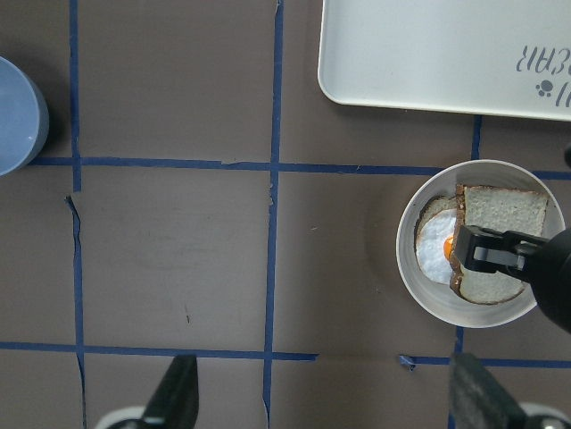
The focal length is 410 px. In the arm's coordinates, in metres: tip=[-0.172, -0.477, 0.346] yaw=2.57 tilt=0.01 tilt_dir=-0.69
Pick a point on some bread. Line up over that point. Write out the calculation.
Bread: pixel (500, 209)
Spot straight below the gripper: (301, 232)
Error right in the image ≈ 0.224 m
Error up in the image ≈ 0.031 m
Image right, in the arm's axes = (cos(yaw), sin(yaw)) = (cos(2.57), sin(2.57)) = (-0.841, 0.541)
Image up, in the arm's axes = (-sin(yaw), cos(yaw)) = (-0.541, -0.841)
Move = error right * image right + error up * image up = 0.224 * (-0.841, 0.541) + 0.031 * (-0.541, -0.841) = (-0.205, 0.095) m
New position = tip + move = (-0.172, -0.477) + (-0.205, 0.095) = (-0.377, -0.382) m
Distance to move = sqrt((-0.205)^2 + 0.095^2) = 0.226 m
Already lined up (within 0.02 m)? 0.226 >= 0.02, so no
